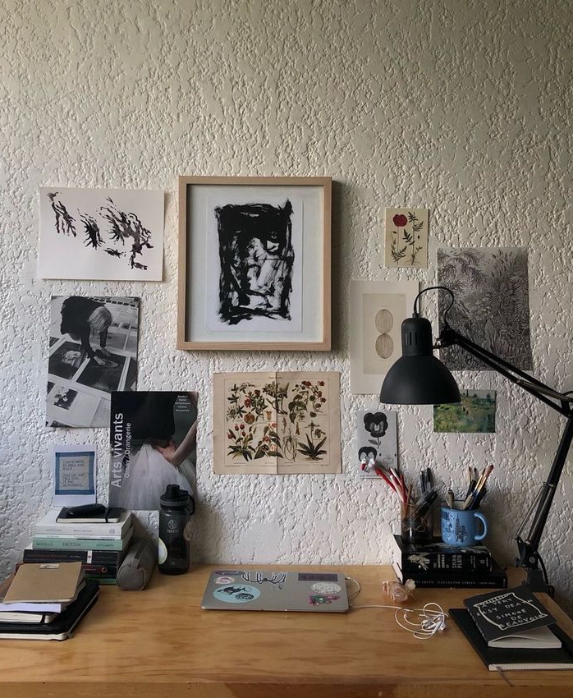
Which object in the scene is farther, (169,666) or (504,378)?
(504,378)

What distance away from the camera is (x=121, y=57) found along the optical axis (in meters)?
1.26

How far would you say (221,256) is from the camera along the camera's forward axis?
126cm

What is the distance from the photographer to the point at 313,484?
49.6 inches

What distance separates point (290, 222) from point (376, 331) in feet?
1.03

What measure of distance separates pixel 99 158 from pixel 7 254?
0.30 meters

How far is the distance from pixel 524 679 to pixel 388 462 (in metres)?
0.51

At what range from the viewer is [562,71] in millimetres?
1272

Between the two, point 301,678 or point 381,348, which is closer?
point 301,678

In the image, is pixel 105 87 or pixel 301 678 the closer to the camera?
pixel 301 678

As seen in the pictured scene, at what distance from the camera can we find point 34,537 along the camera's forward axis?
45.3 inches

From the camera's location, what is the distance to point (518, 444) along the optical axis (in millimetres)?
1260

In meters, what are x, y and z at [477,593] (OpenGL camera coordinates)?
(0.38, -0.48, -1.09)

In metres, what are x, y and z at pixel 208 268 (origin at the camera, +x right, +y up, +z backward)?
(-0.17, 0.18, -1.26)

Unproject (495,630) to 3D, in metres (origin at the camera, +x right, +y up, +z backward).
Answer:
(0.34, -0.46, -0.90)

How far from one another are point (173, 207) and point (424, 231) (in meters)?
0.57

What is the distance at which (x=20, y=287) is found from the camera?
4.14 feet

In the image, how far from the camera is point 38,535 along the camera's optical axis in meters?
1.15

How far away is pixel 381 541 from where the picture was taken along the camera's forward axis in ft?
4.11

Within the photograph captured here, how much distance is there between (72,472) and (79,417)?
0.12 meters

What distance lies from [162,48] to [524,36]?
82cm
